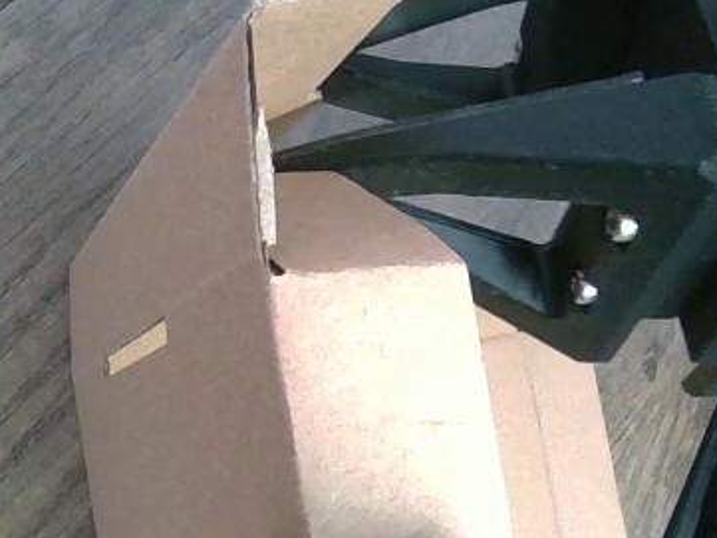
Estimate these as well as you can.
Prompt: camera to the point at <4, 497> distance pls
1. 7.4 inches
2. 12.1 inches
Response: 1

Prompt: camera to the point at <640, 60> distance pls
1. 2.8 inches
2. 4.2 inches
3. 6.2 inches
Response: 3

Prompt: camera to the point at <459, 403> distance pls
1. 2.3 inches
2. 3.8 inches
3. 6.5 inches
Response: 2

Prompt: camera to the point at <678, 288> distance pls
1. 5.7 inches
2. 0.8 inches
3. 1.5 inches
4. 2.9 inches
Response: 1

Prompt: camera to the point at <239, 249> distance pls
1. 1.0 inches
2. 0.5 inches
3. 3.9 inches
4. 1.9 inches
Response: 3

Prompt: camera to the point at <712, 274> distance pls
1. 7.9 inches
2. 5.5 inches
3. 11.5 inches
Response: 2

